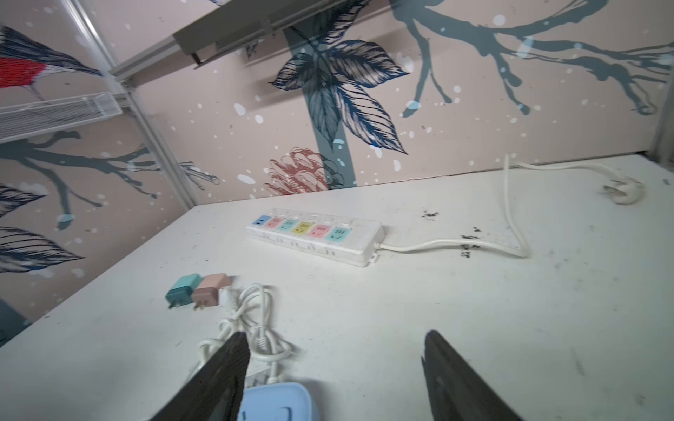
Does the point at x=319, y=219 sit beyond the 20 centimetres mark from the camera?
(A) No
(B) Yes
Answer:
B
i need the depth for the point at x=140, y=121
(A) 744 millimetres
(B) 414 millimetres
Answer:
A
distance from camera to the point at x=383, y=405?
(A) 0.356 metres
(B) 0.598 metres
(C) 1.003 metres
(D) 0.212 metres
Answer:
D
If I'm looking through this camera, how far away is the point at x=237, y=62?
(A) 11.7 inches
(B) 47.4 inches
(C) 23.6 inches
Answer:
C
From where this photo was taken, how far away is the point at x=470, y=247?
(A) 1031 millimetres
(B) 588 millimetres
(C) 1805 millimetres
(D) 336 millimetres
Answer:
D
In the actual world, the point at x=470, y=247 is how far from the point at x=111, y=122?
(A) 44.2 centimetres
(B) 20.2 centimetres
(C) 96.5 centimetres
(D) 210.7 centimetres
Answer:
C
